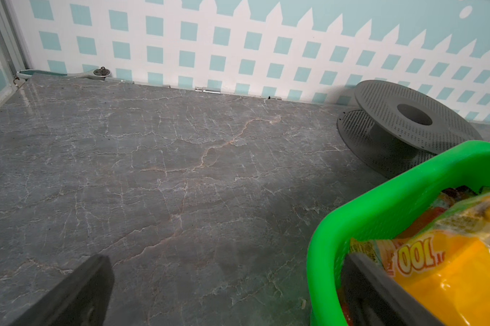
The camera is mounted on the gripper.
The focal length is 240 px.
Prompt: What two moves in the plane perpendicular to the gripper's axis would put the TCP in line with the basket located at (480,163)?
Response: right by 30.9 cm; down by 7.4 cm

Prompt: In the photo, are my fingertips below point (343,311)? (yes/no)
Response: no

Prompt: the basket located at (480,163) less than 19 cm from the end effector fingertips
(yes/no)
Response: no

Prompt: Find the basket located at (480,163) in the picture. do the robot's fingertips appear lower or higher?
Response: lower

